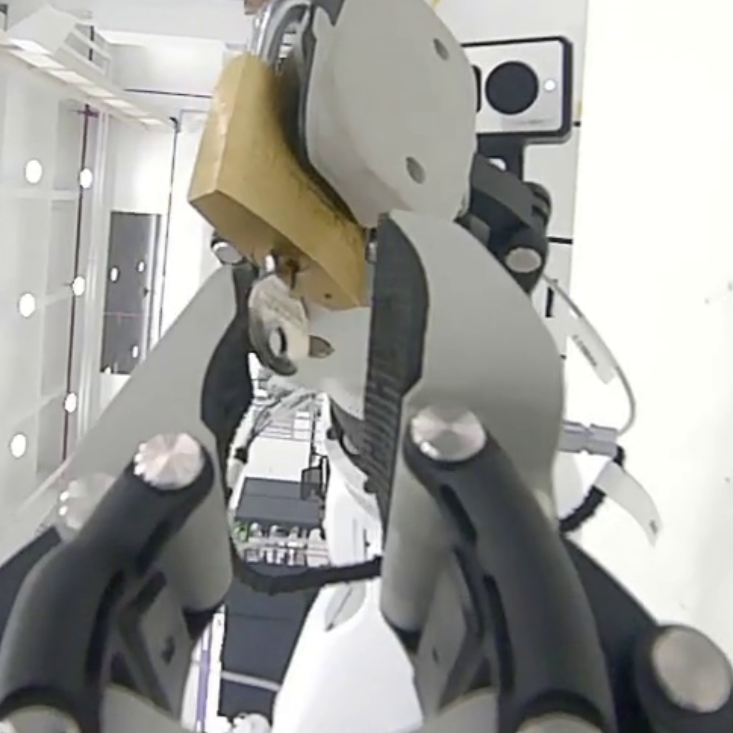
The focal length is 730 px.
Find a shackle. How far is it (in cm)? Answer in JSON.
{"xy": [282, 23], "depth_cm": 16.8}
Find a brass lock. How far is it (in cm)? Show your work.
Position in the image: (268, 191)
Endpoints: (214, 227), (310, 173)
Span in pixels = sqrt((310 - 214)^2 + (227 - 173)^2) = 110 px
True span: about 2.5 cm
Distance from the camera = focal length * true span / span in pixels = 730 * 2.5 / 110 = 16.6 cm
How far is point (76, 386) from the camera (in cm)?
747.6
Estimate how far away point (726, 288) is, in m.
0.398
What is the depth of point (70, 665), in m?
0.076
